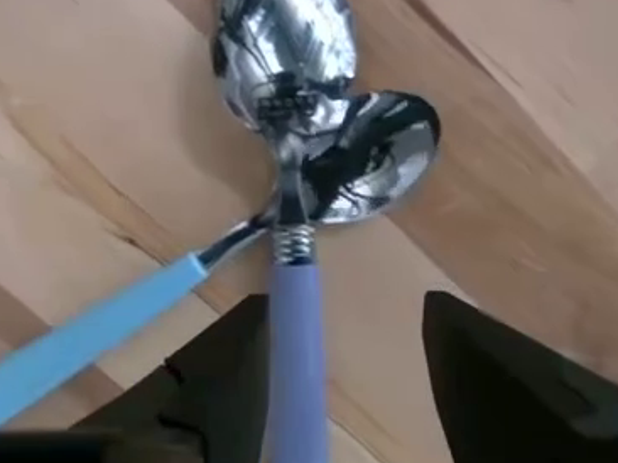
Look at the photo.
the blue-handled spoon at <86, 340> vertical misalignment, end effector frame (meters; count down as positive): 0.029
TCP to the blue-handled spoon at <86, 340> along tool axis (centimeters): 3.6
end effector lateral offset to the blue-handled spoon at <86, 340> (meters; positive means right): -0.070
